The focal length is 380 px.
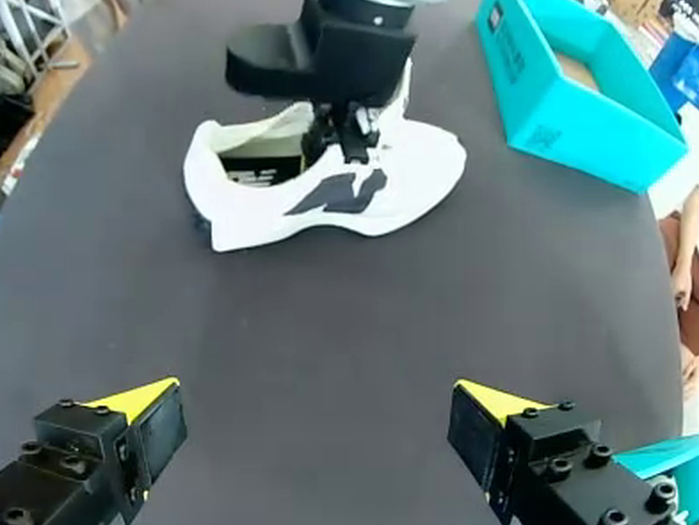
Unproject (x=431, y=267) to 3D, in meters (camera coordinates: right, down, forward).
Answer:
(0.084, 0.006, 0.380)

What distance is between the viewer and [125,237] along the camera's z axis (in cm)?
33.4

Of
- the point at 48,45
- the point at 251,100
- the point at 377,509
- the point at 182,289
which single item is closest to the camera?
the point at 377,509

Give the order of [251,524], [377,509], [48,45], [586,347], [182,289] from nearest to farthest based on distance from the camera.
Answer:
[251,524]
[377,509]
[182,289]
[586,347]
[48,45]

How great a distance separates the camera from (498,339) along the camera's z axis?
36.3 cm

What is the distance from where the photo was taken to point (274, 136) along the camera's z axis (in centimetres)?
32.9

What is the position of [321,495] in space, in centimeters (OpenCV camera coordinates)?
(-2.0, 20.2, 27.8)

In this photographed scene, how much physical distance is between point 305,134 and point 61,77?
1933 mm

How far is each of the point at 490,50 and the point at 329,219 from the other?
45.5 cm

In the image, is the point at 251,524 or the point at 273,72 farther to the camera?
the point at 251,524

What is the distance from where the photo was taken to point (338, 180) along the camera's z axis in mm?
311

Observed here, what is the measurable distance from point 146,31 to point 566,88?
63.0 cm

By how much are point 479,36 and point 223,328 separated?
26.08 inches

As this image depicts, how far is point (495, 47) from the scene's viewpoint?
517mm

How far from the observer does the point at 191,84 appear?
428 millimetres

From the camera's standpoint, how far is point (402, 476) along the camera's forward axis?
29.6 centimetres

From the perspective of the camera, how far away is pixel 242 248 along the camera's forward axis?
352mm

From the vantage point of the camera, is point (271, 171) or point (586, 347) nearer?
point (271, 171)

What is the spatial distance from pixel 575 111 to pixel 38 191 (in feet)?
2.223

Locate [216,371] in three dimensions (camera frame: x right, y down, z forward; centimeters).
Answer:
(-11.6, 9.6, 30.4)

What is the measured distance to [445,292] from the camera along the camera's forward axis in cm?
37.2

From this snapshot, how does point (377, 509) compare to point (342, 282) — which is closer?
point (377, 509)

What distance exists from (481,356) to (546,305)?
11.2cm
